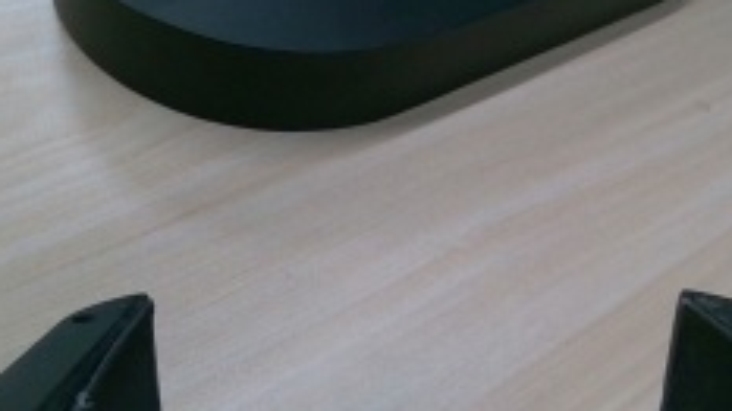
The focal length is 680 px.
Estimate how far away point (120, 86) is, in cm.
20.5
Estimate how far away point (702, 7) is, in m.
0.285
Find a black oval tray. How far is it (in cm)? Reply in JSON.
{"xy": [340, 61], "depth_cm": 18.8}
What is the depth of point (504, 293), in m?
0.186
